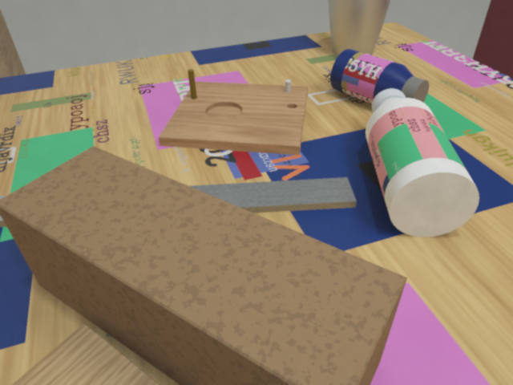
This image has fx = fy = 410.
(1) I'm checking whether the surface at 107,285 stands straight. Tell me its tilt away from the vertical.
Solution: 0°
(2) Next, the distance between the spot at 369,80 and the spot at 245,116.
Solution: 0.126 meters
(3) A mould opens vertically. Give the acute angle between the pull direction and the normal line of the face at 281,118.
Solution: 0°
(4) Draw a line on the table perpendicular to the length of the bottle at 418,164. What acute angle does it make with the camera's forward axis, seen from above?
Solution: 87°
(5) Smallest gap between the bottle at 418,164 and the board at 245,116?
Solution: 0.055 meters
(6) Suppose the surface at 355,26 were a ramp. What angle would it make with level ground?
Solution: 81°
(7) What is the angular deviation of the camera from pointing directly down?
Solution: 51°
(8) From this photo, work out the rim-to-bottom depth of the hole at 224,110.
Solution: 0.005 meters
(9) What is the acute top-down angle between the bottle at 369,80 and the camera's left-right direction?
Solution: 47°
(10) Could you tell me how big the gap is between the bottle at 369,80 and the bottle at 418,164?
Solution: 0.019 meters
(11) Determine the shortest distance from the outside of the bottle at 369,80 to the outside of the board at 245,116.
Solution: 0.024 meters
